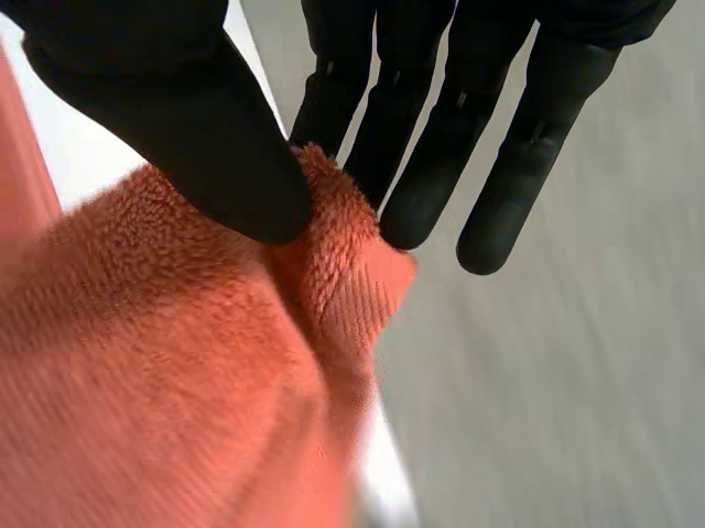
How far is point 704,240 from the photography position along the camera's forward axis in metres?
0.50

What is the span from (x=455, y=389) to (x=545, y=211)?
268mm

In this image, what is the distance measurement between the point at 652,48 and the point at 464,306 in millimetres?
386

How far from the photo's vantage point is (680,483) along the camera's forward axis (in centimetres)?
51.2

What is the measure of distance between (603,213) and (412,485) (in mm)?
452

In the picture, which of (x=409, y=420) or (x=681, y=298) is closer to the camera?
(x=681, y=298)

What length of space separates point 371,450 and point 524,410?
20.9cm

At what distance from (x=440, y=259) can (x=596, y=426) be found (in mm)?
287

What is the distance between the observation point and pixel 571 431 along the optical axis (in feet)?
1.81

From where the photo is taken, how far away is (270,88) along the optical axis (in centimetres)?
68.8

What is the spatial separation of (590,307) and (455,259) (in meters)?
0.18

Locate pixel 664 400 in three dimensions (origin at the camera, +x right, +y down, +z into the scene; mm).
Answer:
(379, 169, 516)

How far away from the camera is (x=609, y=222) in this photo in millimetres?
533

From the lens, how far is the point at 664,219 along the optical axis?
0.51 m

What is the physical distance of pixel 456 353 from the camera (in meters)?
0.60

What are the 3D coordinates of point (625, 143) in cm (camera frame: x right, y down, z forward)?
(33.8, -14.3, 52.6)

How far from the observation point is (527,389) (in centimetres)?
56.8

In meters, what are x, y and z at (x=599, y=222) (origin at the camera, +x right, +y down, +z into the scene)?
(0.312, -0.047, 0.536)

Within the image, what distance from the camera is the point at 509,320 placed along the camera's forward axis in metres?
0.57
